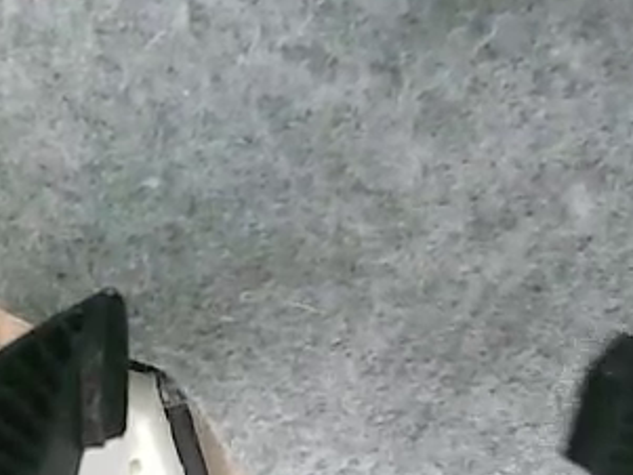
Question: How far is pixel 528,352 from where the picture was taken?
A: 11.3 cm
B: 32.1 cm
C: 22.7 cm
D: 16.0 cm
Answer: C

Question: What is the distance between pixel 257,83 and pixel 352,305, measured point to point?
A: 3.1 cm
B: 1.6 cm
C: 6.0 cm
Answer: C

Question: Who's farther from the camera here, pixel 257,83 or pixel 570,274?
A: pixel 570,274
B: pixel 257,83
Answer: A

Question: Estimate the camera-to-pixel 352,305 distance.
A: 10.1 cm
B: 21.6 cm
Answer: B

